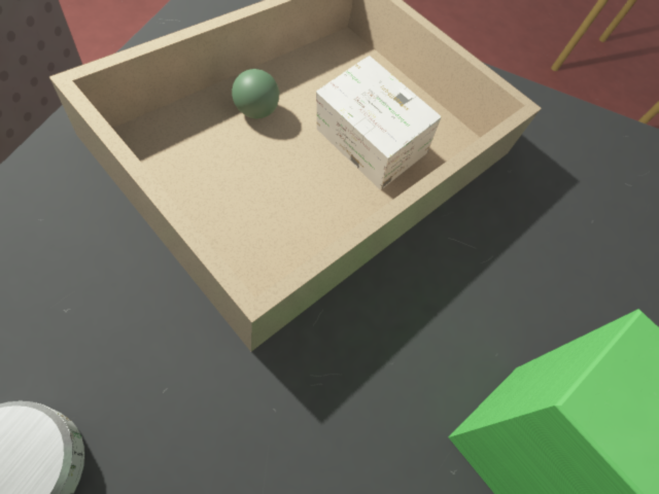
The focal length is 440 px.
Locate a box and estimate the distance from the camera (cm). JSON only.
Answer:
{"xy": [375, 121], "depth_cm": 45.1}

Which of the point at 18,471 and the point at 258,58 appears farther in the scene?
the point at 258,58

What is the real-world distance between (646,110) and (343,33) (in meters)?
1.652

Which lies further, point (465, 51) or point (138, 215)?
point (465, 51)

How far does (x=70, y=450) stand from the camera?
0.302 metres

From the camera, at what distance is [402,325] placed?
42.1cm

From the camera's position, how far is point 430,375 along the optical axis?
1.319 feet

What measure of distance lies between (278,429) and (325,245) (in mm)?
178

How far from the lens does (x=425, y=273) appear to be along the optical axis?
0.454 m

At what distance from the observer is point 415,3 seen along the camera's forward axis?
5.994 feet

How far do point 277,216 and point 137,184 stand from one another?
139 millimetres

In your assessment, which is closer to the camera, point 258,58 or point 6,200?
point 6,200

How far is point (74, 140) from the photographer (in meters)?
0.464

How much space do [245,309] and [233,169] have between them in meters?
0.202

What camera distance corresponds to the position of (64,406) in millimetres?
343

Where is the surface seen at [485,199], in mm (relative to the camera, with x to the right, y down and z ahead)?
(182, -56, 516)

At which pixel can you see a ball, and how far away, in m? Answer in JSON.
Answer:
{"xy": [255, 94], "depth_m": 0.474}

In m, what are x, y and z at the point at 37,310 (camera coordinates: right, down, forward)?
(-0.246, 0.053, 0.374)

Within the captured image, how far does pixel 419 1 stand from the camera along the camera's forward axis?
1839 millimetres
